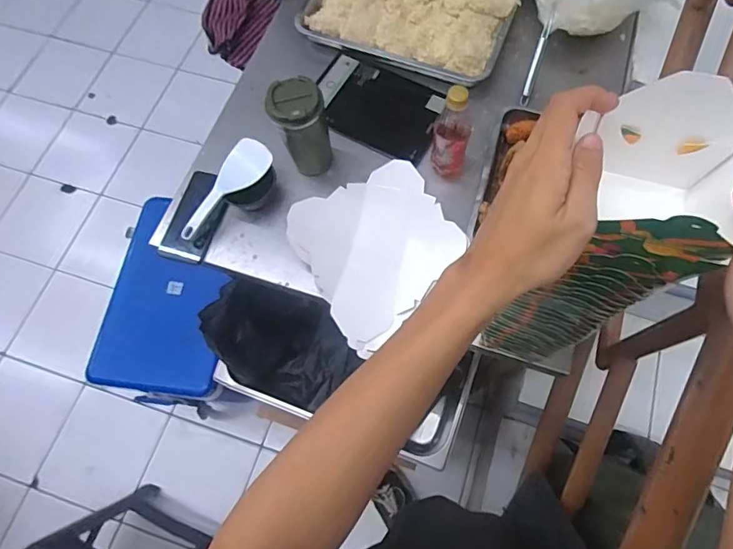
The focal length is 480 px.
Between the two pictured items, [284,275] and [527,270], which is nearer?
[527,270]

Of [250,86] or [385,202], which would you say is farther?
[250,86]

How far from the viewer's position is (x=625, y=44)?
2.825ft

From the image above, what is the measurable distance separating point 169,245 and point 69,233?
3.895 ft

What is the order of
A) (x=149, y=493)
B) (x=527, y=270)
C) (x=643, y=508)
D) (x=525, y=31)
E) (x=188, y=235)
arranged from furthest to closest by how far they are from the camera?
(x=149, y=493), (x=525, y=31), (x=188, y=235), (x=643, y=508), (x=527, y=270)

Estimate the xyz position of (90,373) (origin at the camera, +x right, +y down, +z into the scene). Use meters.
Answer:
(-0.647, 0.228, 1.224)

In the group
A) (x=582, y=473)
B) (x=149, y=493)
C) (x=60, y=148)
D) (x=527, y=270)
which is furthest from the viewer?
(x=60, y=148)

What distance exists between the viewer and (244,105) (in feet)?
3.016

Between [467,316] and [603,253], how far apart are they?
0.118 meters

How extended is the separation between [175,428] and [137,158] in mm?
995

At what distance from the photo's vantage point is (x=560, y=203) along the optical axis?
0.967 feet

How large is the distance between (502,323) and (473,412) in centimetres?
95.9

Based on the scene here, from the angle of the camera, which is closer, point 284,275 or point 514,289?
point 514,289

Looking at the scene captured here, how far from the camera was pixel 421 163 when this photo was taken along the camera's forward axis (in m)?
0.834

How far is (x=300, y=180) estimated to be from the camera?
818 millimetres

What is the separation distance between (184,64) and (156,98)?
0.179 metres

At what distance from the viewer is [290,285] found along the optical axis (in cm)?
79.4

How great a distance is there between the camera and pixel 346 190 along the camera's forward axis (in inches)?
31.99

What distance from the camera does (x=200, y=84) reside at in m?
1.918

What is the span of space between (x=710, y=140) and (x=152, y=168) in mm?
1905

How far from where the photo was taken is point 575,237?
294mm

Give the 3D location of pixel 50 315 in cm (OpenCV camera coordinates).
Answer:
(-107.1, 13.0, 176.2)

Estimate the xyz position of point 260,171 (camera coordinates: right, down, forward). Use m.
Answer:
(-0.172, -0.173, 0.804)
